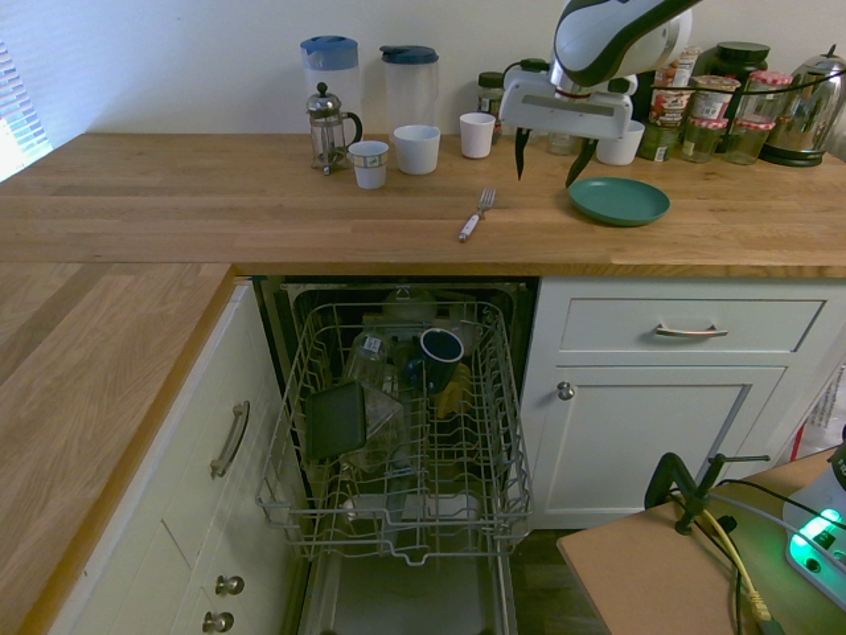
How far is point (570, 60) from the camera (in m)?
0.62
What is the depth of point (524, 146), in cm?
86.1
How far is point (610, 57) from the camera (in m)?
0.59
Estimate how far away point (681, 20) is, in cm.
62.7
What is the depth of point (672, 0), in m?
0.52
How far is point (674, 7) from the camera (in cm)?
52.4
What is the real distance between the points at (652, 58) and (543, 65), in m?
0.18
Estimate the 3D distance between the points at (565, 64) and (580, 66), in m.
0.02
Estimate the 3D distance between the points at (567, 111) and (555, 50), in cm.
17.7
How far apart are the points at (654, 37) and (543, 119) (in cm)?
21.9
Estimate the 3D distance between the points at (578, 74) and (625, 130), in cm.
22.3
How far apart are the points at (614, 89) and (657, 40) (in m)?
0.14
